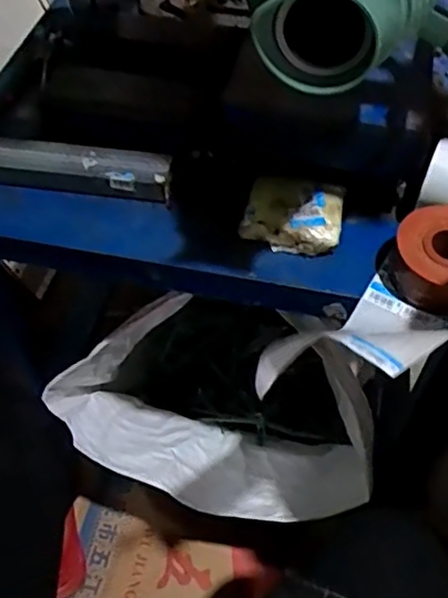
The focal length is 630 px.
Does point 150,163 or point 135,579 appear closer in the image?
point 150,163

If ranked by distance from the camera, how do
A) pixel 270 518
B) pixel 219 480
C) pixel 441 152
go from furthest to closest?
1. pixel 219 480
2. pixel 270 518
3. pixel 441 152

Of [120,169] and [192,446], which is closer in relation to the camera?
[120,169]

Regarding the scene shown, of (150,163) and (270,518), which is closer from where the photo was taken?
(150,163)

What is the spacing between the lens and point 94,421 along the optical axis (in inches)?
34.93

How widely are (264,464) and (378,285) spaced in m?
0.423

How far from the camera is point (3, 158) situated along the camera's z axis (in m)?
0.672

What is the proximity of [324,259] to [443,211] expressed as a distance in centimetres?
12.3

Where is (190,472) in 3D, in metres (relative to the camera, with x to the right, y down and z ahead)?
(-0.047, 0.240, 0.874)

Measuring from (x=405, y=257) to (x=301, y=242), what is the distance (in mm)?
101

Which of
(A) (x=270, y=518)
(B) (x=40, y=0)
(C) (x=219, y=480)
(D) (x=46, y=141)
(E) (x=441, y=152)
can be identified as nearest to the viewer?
(E) (x=441, y=152)

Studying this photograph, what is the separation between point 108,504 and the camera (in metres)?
0.987

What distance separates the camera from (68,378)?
82.8 cm

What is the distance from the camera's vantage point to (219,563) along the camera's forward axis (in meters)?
0.957

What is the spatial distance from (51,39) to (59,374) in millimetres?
462

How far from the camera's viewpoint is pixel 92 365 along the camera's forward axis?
846mm

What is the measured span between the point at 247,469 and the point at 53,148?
20.39 inches

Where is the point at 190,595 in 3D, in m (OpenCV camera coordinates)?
(-0.049, 0.432, 0.925)

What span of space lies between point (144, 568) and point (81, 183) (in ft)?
1.958

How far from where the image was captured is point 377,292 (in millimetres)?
598

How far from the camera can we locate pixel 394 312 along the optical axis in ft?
1.940

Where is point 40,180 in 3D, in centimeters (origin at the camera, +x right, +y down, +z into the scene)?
(-19.7, -12.8, 67.2)

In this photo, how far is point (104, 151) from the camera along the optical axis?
2.229ft
